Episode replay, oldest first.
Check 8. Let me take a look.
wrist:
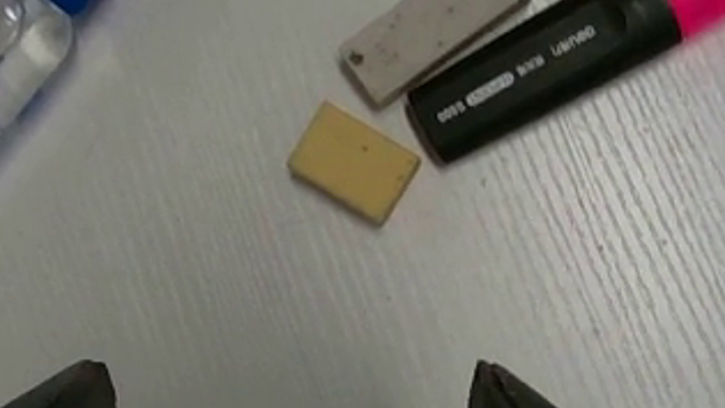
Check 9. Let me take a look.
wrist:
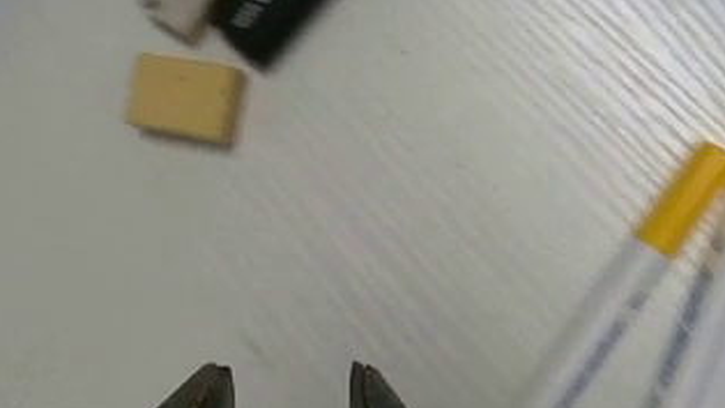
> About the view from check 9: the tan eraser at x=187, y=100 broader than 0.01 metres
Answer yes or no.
Yes
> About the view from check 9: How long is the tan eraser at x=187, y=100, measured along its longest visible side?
0.036 metres
